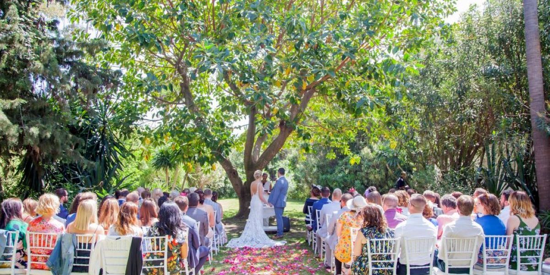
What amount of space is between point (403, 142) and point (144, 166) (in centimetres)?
1377

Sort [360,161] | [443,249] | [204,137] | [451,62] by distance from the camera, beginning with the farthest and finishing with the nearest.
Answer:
[360,161], [451,62], [204,137], [443,249]

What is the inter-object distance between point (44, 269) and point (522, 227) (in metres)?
5.43

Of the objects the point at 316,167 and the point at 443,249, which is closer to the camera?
the point at 443,249

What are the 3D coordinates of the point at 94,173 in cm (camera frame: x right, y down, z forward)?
(-450, 88, 1062)

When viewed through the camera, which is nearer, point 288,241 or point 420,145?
point 288,241

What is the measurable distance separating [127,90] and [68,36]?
2389 millimetres

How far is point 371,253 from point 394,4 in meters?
6.56

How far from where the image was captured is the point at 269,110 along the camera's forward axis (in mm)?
10594

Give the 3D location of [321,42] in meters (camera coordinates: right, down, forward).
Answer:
(0.92, -1.88, 8.48)

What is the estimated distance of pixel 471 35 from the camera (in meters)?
10.3

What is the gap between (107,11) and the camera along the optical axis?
993 centimetres

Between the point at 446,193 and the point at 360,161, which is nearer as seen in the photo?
the point at 446,193

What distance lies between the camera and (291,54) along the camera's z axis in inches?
337

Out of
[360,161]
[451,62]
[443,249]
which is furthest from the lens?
[360,161]

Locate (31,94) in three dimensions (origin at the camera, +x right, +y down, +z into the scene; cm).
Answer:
(-478, -85, 839)

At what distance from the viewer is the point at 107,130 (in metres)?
11.5

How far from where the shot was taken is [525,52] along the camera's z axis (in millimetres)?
9242

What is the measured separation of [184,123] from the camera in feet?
31.0

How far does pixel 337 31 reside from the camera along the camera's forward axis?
7883 millimetres

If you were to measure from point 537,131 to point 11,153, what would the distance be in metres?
10.6

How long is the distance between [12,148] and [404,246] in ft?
25.4

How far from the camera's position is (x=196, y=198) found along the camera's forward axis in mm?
6203
